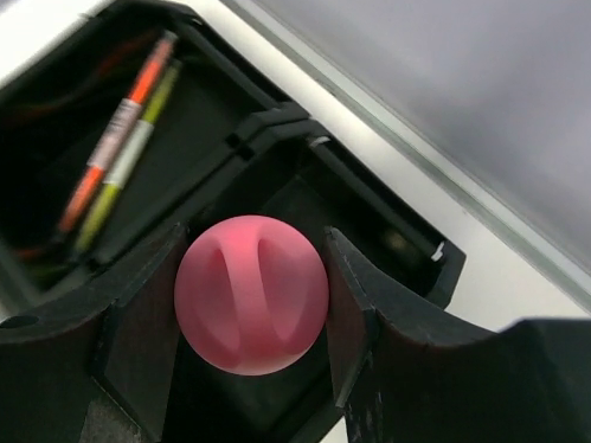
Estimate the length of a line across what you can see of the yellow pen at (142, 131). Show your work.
True size ≈ 14.7 cm
Edges: (76, 253), (180, 62)
Size in pixels = √((180 - 76)² + (253 - 62)²) = 217 px
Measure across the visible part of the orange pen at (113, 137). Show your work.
True size ≈ 15.0 cm
Edges: (59, 234), (172, 32)
Size in pixels = √((172 - 59)² + (234 - 32)²) = 231 px
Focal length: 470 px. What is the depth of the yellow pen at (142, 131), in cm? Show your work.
Distance from the camera = focal length · true size / size in pixels = 470 · 14.7 / 217 = 31.8 cm
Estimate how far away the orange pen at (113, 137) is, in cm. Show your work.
Distance from the camera = focal length · true size / size in pixels = 470 · 15.0 / 231 = 30.5 cm
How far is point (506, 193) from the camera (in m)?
0.337
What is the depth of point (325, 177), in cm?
27.3
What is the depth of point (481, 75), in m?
0.277
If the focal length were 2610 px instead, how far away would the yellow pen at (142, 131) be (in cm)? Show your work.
Distance from the camera = focal length · true size / size in pixels = 2610 · 14.7 / 217 = 176.8 cm
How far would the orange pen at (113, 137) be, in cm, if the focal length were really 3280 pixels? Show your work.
Distance from the camera = focal length · true size / size in pixels = 3280 · 15.0 / 231 = 213.0 cm
